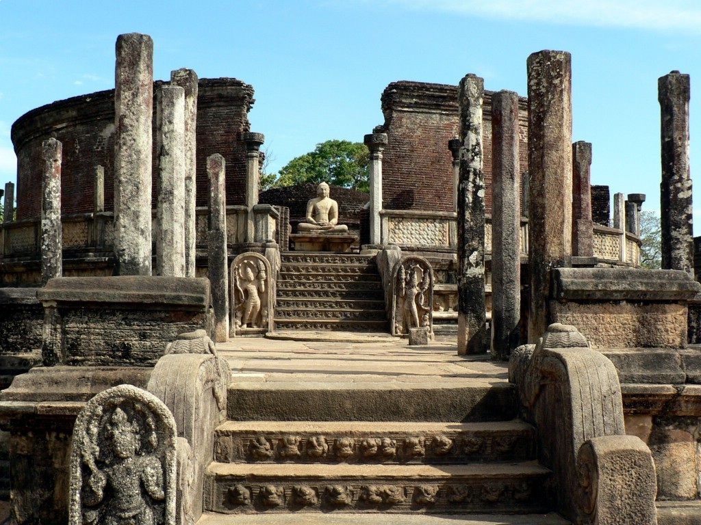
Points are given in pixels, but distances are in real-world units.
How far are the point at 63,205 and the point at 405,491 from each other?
2404cm

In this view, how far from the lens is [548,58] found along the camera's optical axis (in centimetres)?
674

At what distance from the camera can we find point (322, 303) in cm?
1413

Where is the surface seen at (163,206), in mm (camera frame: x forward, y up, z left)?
(8820, 642, 2122)

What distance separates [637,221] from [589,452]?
2253cm

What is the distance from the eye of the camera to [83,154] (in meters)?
25.5

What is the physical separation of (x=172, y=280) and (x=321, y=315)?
859 cm

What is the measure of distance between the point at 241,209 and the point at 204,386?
11.9m

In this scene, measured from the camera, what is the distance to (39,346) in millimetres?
7949

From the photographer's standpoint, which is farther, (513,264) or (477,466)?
(513,264)

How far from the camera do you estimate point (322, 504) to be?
4.58 metres

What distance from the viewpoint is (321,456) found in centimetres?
484

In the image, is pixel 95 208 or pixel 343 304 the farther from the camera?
pixel 95 208

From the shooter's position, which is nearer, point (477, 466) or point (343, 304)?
point (477, 466)

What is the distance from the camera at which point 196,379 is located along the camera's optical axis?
438 centimetres

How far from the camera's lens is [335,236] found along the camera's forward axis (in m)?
18.6

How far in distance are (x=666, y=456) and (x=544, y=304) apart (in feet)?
4.40

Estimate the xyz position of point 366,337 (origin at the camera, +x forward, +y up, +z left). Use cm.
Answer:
(1191, -115, -25)

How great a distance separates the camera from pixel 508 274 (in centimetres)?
859

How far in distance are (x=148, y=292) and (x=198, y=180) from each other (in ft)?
64.4

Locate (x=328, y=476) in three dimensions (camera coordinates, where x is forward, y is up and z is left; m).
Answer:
(4.59, -1.27, 0.13)

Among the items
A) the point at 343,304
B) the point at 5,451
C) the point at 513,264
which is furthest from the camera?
the point at 343,304

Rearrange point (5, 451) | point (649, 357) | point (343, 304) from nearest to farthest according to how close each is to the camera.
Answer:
point (649, 357)
point (5, 451)
point (343, 304)
